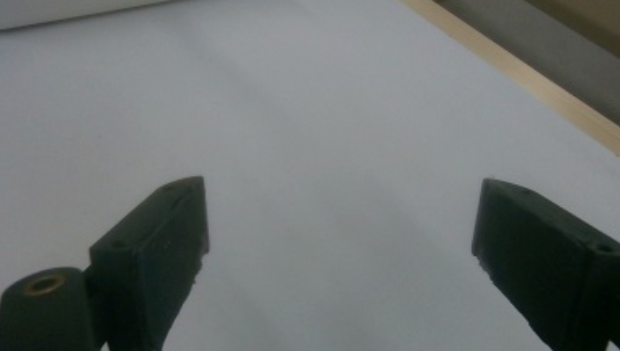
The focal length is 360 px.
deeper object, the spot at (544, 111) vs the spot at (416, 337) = the spot at (544, 111)
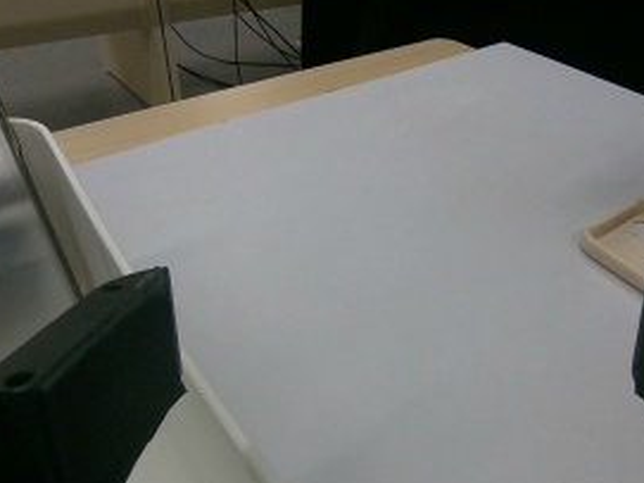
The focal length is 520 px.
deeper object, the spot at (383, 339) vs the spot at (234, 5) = the spot at (234, 5)
